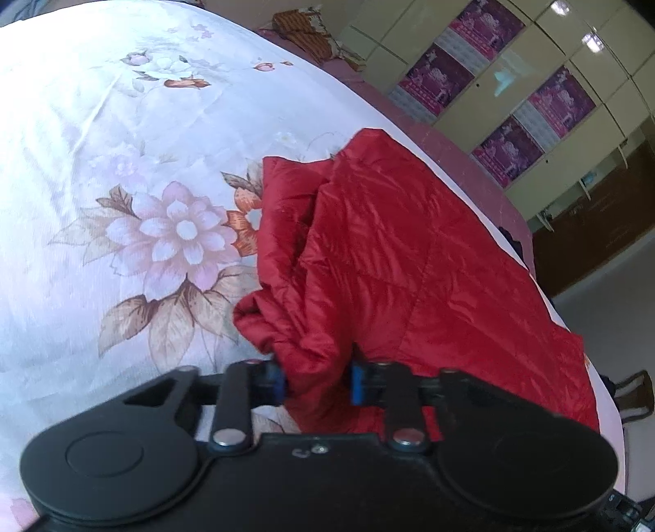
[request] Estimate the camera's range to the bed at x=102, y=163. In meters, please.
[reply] 0.149 meters.
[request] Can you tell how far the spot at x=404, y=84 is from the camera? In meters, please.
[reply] 1.729 meters.
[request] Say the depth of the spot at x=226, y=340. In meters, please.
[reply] 0.147 meters.
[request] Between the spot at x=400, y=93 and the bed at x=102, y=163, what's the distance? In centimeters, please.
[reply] 215.7 centimeters.
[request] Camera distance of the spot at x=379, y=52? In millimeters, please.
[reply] 1630 millimeters.
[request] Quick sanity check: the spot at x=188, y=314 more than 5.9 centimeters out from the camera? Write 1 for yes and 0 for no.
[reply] 1
